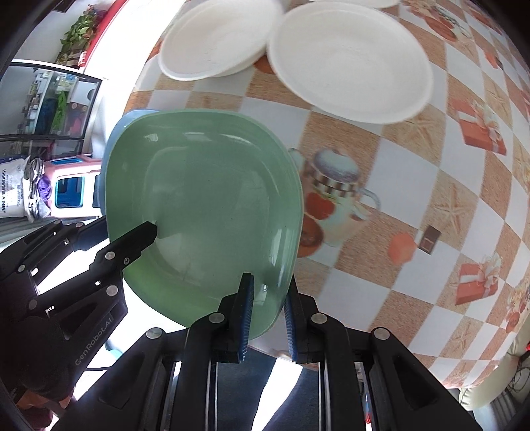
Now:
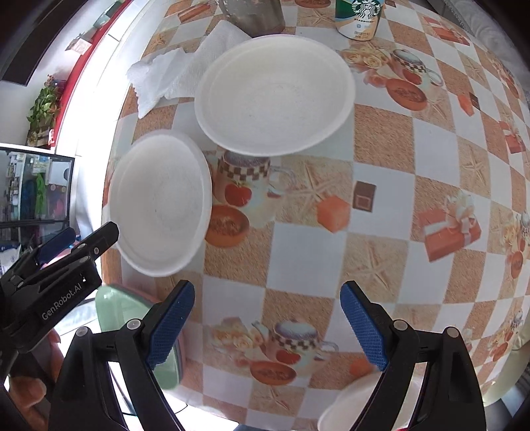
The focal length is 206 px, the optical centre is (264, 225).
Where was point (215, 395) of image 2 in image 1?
hidden
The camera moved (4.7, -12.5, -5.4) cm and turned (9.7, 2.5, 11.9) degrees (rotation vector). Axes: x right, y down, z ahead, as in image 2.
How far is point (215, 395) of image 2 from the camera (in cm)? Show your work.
In image 1: hidden, so can't triangulate
Depth by eye ≈ 23.6 cm
